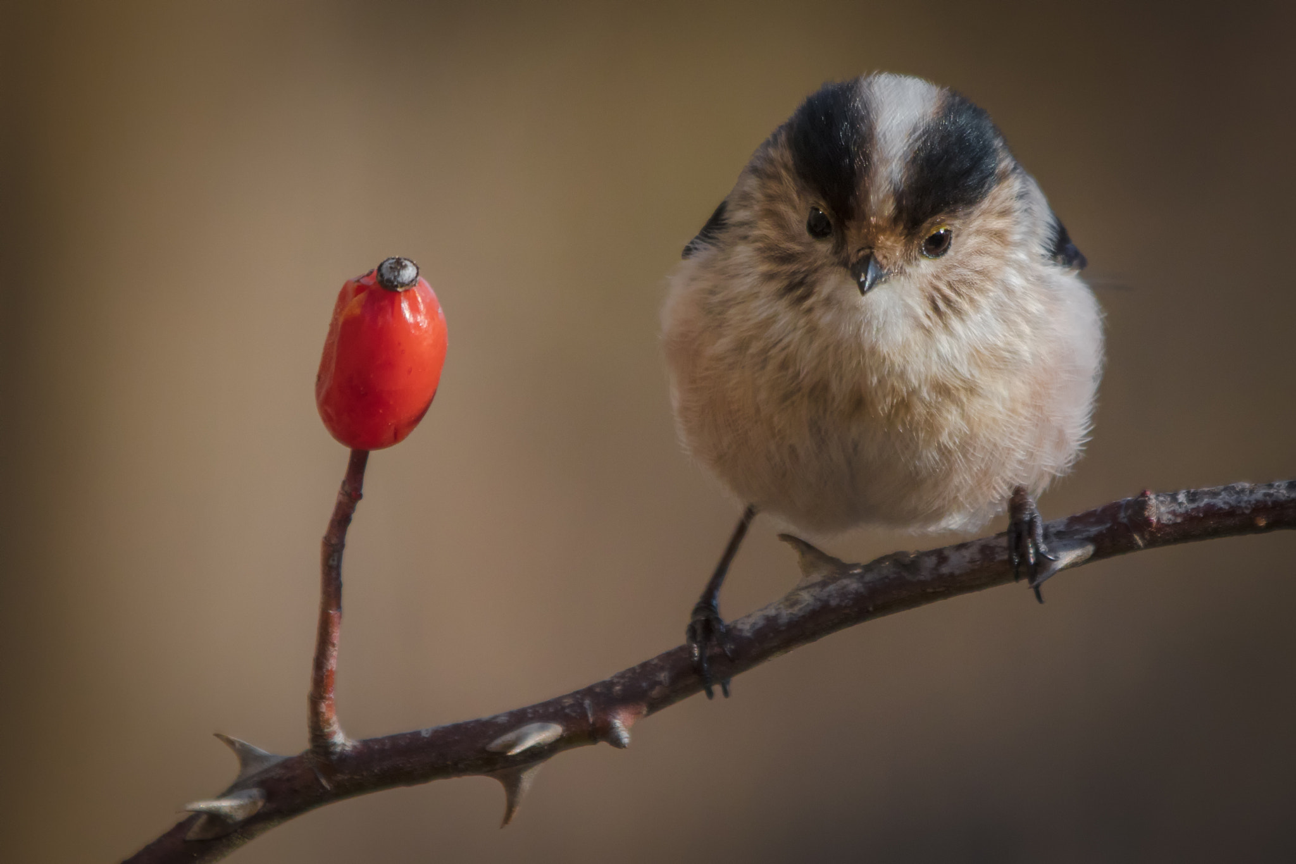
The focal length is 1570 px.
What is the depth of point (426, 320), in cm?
13.3
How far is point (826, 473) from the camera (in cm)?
21.1
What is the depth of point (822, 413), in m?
0.201
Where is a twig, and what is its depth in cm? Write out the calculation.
Pixel: (333, 618)
Opposite edges: (317, 766), (354, 450)
Apparent size = √((354 - 317)² + (766 - 450)²) = 318 px
Physical size ≈ 2.9 cm
Depth = focal length · physical size / apparent size = 1570 · 2.9 / 318 = 14.3 cm
